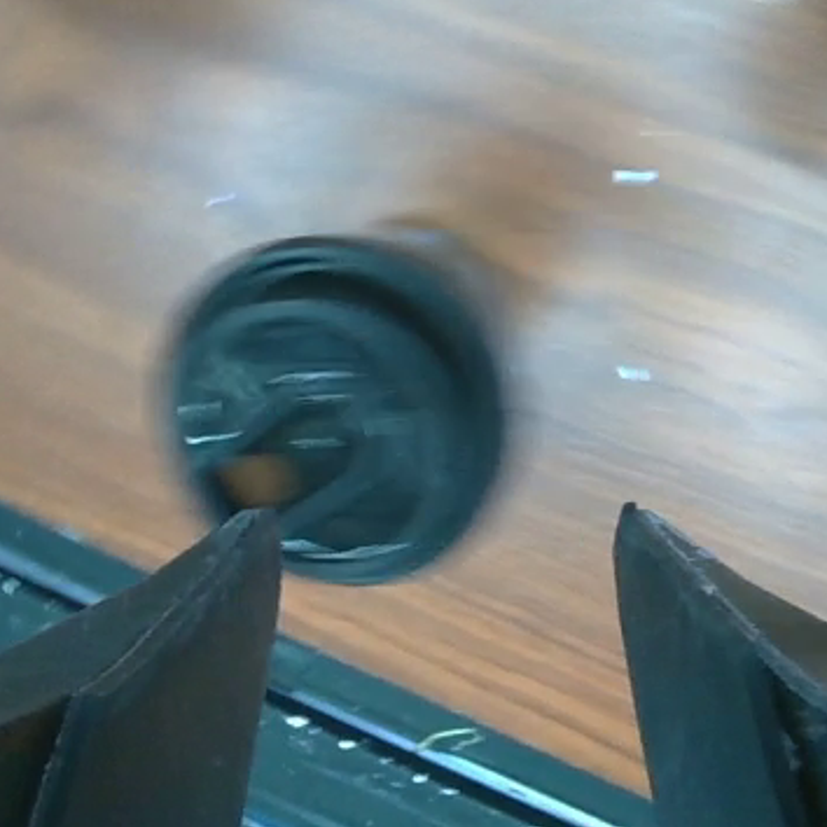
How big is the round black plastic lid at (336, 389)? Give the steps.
Real size ~ 8.2 cm
Opposite edges: (336, 239), (336, 580)
Size in the image = 580 - 239 = 341 px
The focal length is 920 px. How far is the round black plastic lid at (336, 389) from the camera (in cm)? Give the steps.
Depth = focal length * real size / size in the image = 920 * 8.2 / 341 = 22.1 cm
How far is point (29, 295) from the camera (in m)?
0.335
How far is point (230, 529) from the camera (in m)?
0.132
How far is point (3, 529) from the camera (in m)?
0.379
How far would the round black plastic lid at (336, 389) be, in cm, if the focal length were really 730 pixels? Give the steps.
Depth = focal length * real size / size in the image = 730 * 8.2 / 341 = 17.6 cm
